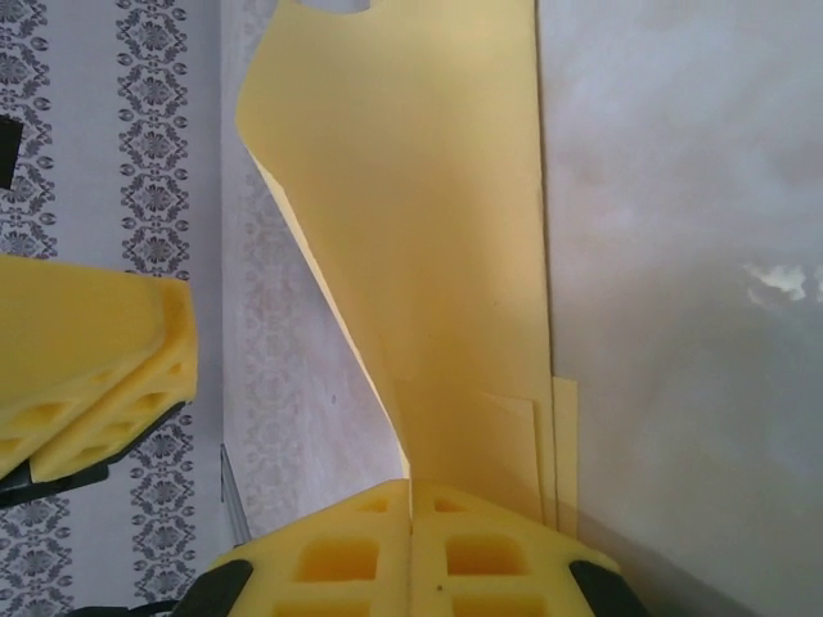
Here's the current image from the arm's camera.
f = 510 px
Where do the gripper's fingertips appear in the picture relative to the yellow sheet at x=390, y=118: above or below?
The gripper's fingertips appear below the yellow sheet at x=390, y=118 in the picture.
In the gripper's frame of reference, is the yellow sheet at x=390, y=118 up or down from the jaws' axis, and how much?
Go 6.4 centimetres up.
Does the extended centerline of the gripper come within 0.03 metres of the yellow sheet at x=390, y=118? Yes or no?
No
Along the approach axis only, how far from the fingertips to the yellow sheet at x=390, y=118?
About 3.9 centimetres along the axis.
